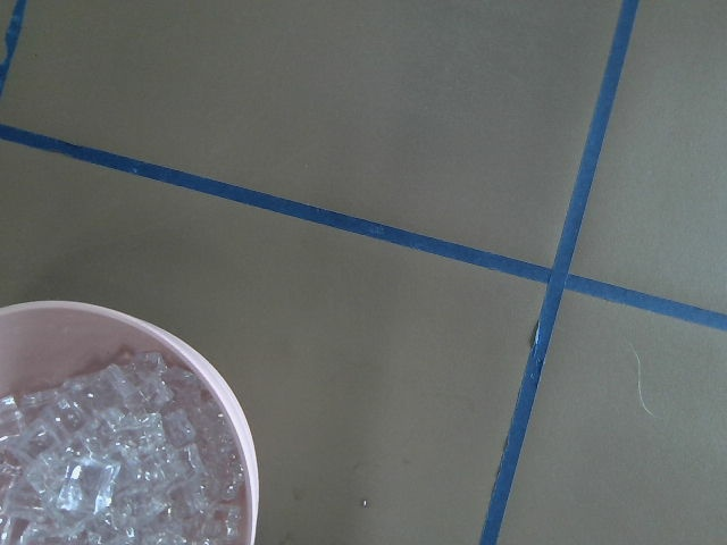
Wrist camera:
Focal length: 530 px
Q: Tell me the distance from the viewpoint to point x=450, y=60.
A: 0.347 m
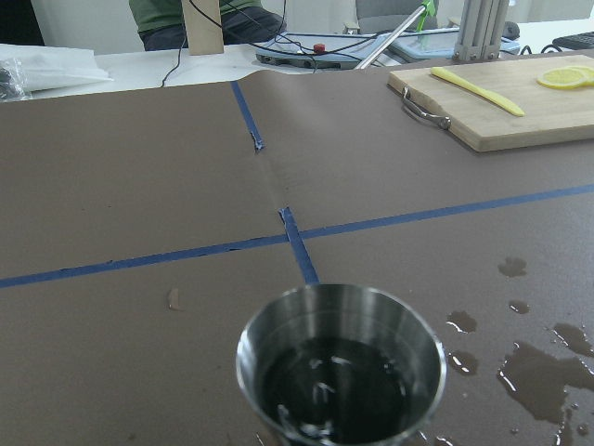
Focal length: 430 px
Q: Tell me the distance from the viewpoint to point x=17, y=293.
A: 0.285 m
